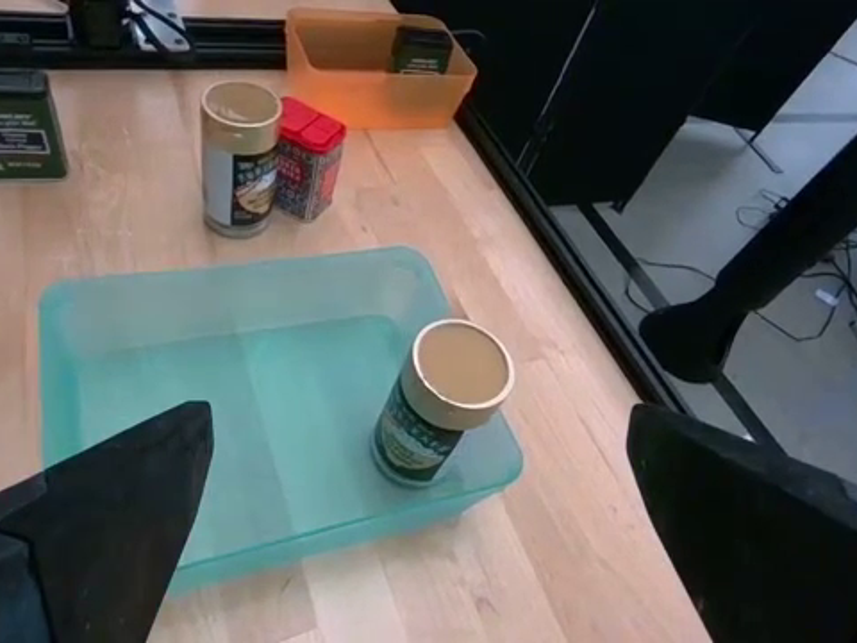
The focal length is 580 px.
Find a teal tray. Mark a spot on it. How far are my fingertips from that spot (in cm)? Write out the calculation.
Where the fingertips would meet: at (422, 423), depth ≈ 10.9 cm
Teal tray: at (274, 338), depth ≈ 43.2 cm
Forward = object depth - fingertip depth = 43.2 - 10.9 = 32.3 cm
Right of the fingertips ≈ -7.9 cm
Down from the fingertips ≈ -0.8 cm
Straight-line distance = sqrt(forward^2 + right^2 + down^2) = sqrt(32.3^2 + (-7.9)^2 + (-0.8)^2) = 33.3 cm
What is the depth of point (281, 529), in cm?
35.0
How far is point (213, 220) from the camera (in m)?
0.475
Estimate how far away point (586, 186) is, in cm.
190.3
